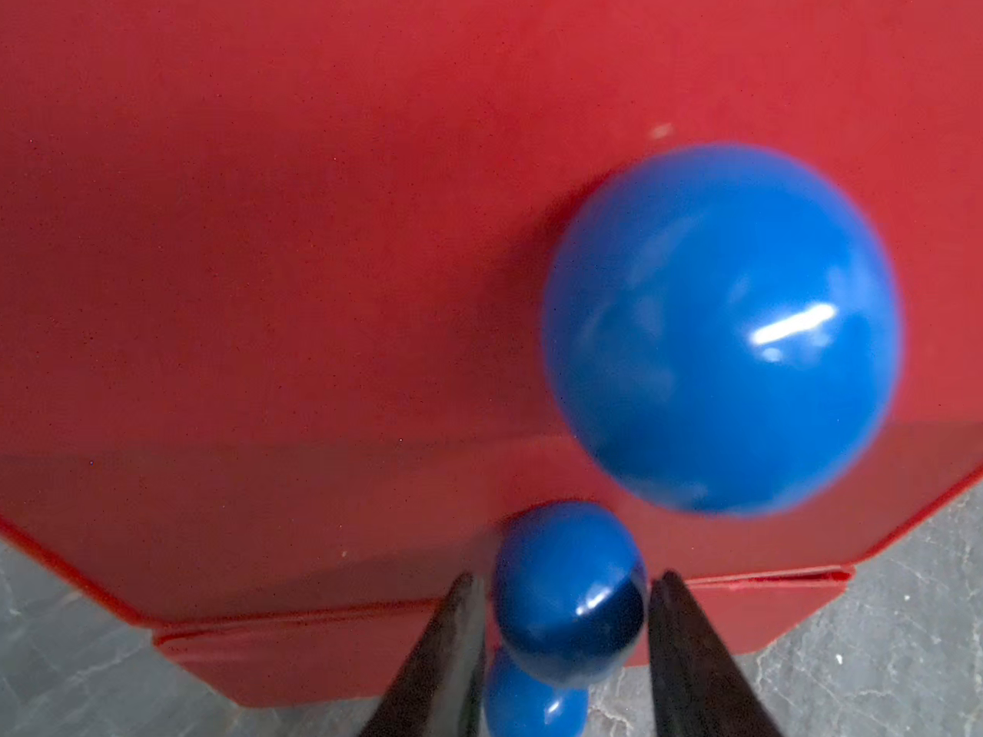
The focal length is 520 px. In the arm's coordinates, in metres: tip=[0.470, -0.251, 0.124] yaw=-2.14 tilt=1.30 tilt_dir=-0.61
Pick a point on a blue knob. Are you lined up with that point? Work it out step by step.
Blue knob: pixel (572, 573)
Spot straight below the gripper: (565, 592)
Gap right in the picture ≈ 0.000 m
Gap up in the picture ≈ 0.000 m
Picture right, in the arm's axes = (cos(yaw), sin(yaw)) = (cos(-2.14), sin(-2.14)) = (-0.539, -0.842)
Picture up, in the arm's axes = (-sin(yaw), cos(yaw)) = (0.842, -0.539)
Move = gap right · picture right + gap up · picture up = 0.000 · (-0.539, -0.842) + 0.000 · (0.842, -0.539) = (0.000, 0.000) m
Goal = tip + move = (0.470, -0.251) + (0.000, 0.000) = (0.470, -0.251) m
Length of the move = √(0.000² + 0.000²) = 0.000 m
Lined up (within 0.02 m)? 0.000 < 0.02, so yes
